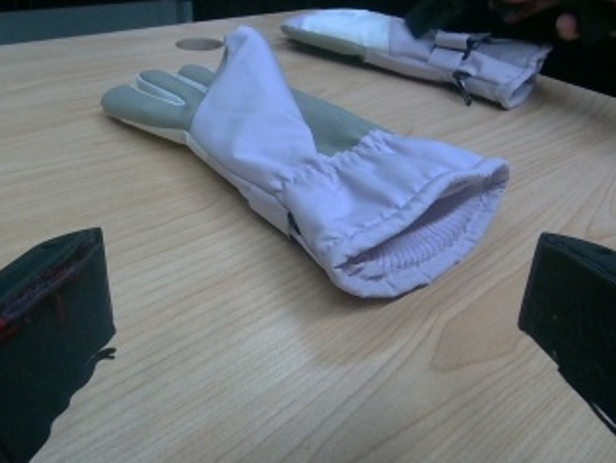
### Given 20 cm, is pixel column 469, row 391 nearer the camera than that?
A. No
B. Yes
B

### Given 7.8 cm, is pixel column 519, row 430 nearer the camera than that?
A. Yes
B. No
B

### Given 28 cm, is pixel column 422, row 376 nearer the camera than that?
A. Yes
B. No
A

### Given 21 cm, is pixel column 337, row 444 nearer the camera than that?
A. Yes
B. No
A

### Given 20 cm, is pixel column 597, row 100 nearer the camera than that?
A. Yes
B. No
B

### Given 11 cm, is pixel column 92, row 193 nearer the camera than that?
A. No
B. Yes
A

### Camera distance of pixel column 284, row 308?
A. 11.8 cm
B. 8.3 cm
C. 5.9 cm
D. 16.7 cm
D

